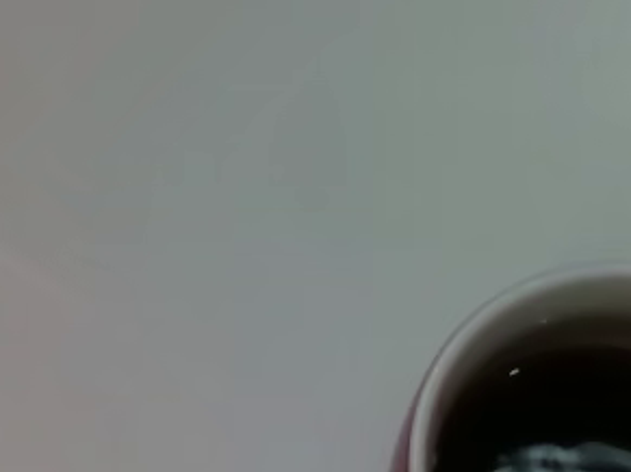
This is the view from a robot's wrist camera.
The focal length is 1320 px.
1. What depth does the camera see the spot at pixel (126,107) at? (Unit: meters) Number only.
0.374
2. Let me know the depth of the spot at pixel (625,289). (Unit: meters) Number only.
0.249
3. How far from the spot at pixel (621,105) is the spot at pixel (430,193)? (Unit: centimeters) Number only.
5.9
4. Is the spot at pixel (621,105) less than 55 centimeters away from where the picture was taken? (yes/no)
Yes
